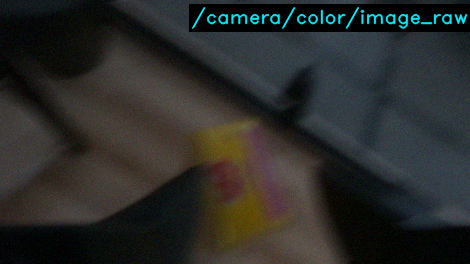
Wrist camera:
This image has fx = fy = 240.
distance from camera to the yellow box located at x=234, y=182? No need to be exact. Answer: Approximately 0.13 m.
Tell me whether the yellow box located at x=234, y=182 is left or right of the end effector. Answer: Left.
